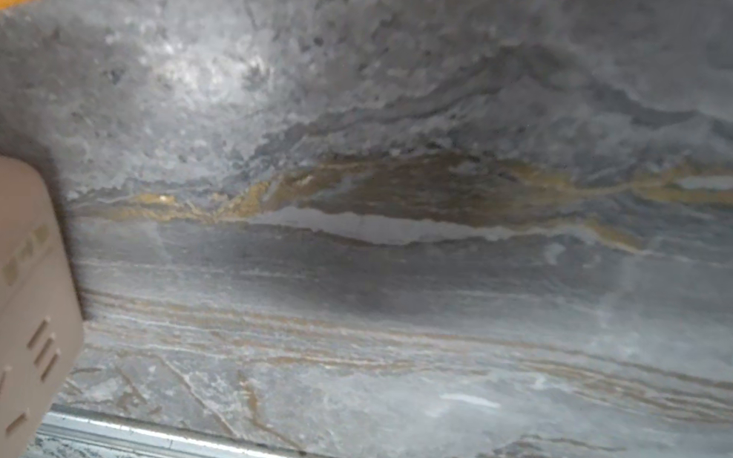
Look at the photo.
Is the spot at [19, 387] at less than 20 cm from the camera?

Yep.

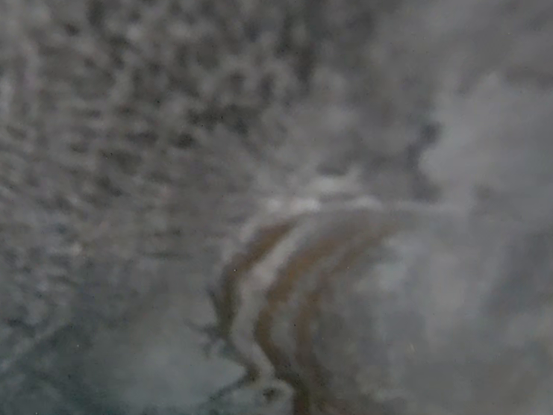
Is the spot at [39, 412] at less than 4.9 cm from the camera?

Nope.

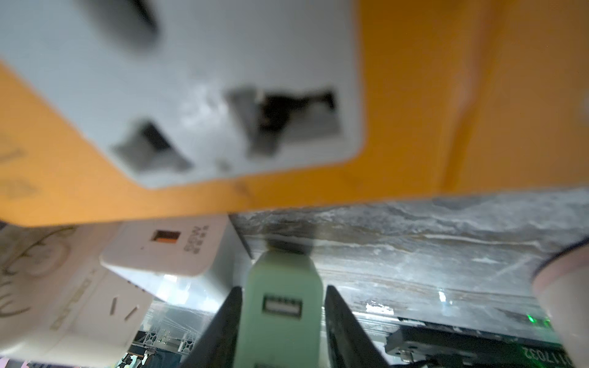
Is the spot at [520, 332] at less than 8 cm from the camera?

Nope.

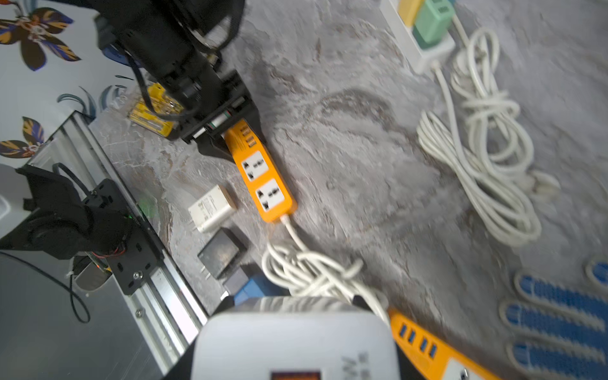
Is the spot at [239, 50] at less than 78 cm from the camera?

Yep.

